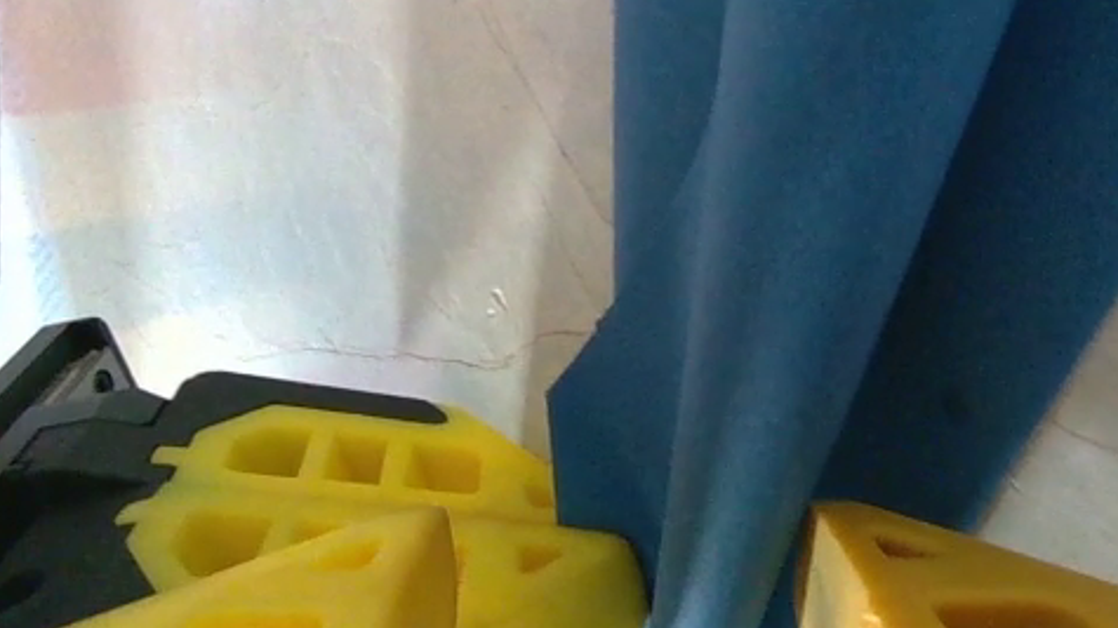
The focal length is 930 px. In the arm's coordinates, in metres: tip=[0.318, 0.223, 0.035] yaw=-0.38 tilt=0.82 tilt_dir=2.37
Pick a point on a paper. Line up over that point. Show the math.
Paper: pixel (855, 161)
Where the gripper would land: (692, 517)
Gap right in the image ≈ 0.018 m
Gap up in the image ≈ 0.041 m
Image right, in the arm's axes = (cos(yaw), sin(yaw)) = (cos(-0.38), sin(-0.38)) = (0.929, -0.371)
Image up, in the arm's axes = (-sin(yaw), cos(yaw)) = (0.371, 0.929)
Move = gap right × image right + gap up × image up = 0.018 × (0.929, -0.371) + 0.041 × (0.371, 0.929) = (0.032, 0.031) m
New position = tip + move = (0.318, 0.223) + (0.032, 0.031) = (0.350, 0.254) m
Length of the move = √(0.032² + 0.031²) = 0.045 m
Lined up already (within 0.02 m)? 0.045 ≥ 0.02, so no
